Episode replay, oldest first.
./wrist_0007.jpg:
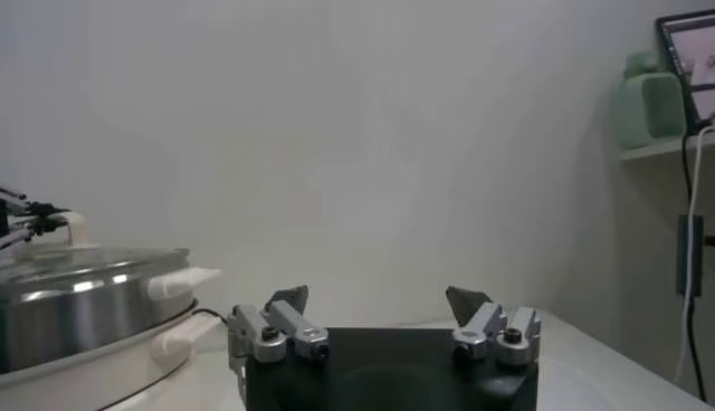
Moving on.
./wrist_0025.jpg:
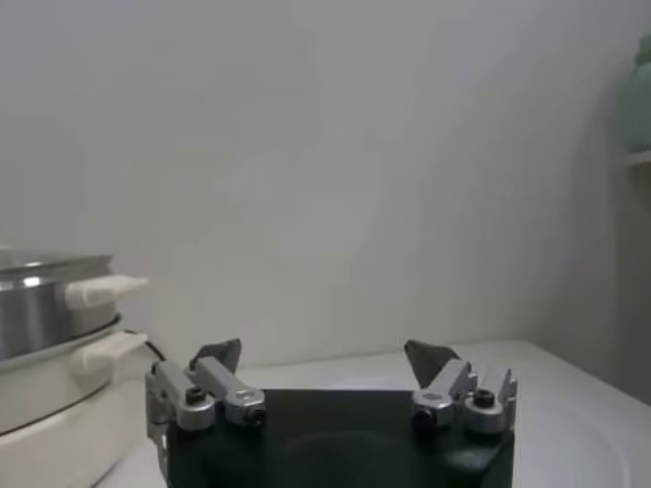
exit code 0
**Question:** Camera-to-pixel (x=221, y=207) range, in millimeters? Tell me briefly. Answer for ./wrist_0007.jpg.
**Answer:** Approximately 724 millimeters.

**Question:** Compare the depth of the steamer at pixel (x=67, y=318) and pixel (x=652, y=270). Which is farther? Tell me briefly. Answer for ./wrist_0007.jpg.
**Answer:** Pixel (x=652, y=270) lies farther out.

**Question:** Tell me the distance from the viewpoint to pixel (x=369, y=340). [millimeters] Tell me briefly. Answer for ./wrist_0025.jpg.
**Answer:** Depth: 742 millimeters.

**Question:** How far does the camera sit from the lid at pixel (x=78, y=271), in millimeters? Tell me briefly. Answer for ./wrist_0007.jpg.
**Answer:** It's about 329 millimeters away.

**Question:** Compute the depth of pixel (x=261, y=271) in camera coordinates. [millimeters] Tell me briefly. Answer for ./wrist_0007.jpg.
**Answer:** Looks like 723 millimeters.

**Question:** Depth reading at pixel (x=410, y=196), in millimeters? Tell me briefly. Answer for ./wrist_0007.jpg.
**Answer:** About 737 millimeters from the camera.

